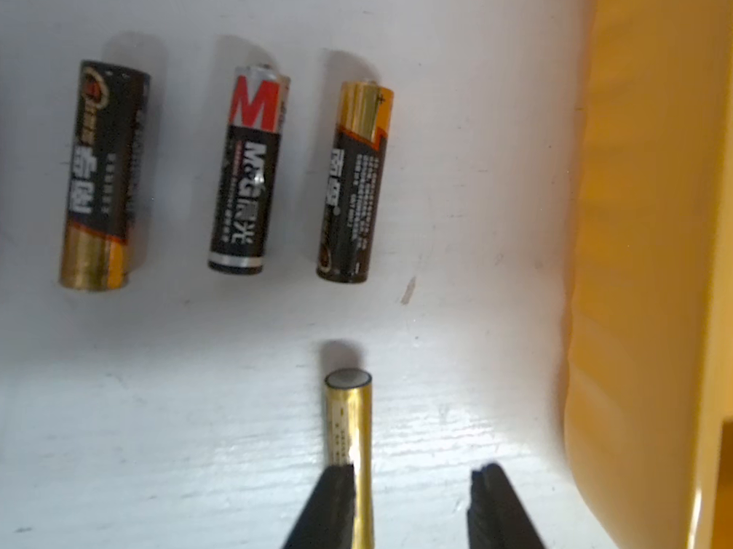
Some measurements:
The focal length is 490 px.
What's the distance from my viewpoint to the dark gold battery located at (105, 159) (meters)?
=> 0.109 m
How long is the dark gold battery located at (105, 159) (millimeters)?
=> 48 mm
